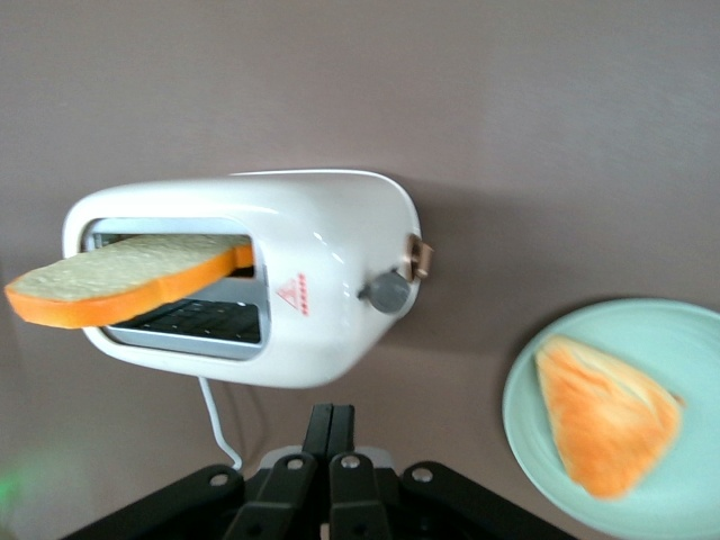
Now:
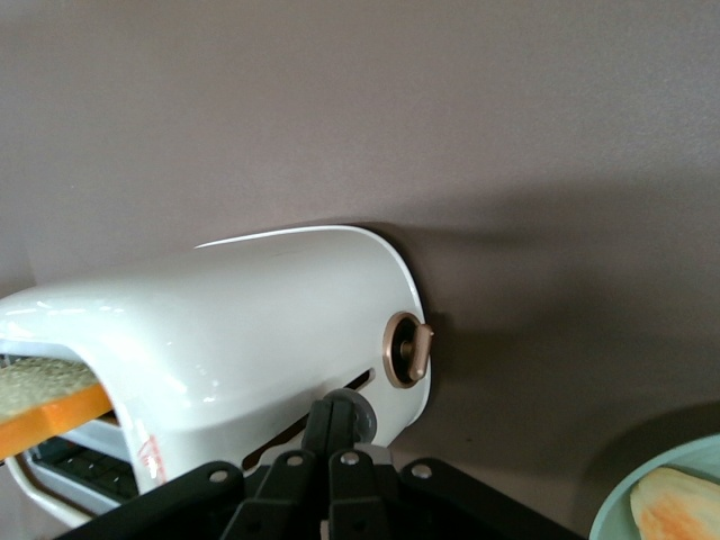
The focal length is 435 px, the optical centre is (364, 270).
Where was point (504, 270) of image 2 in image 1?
[475, 215]
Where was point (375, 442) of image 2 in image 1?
[391, 316]
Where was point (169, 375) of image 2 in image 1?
[319, 237]
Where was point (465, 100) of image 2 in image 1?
[466, 99]
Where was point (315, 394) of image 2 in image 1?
[380, 268]
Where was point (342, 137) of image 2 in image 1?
[370, 108]
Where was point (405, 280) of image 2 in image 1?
[411, 215]
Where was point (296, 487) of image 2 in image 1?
on the gripper
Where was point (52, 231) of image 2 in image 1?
[24, 147]
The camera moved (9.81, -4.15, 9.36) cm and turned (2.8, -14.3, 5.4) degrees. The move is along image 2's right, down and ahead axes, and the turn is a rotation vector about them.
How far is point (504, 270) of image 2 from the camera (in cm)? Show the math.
In image 1: (475, 215)
Lens distortion: small
With the camera's turn undone = (475, 215) rotated by (-2.8, 14.3, -5.4) degrees = (595, 215)
Shift in x = 595 - 504 = 91 px
Pixels from centre = 595 - 364 = 231 px
Depth = (focal length × move right - pixels from centre × move ahead) / shift = (435 × 9.81 - 231 × 9.36) / 91 = (4267.35 - 2162.16) / 91 = 2105.19 / 91 = 23.1 cm
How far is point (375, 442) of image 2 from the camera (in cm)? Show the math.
In image 1: (391, 316)
Lens distortion: small
With the camera's turn undone = (391, 316) rotated by (-2.8, 14.3, -5.4) degrees = (510, 332)
Shift in x = 510 - 375 = 135 px
Pixels from centre = 510 - 364 = 146 px
Depth = (focal length × move right - pixels from centre × move ahead) / shift = (435 × 9.81 - 146 × 9.36) / 135 = (4267.35 - 1366.56) / 135 = 2900.79 / 135 = 21.5 cm
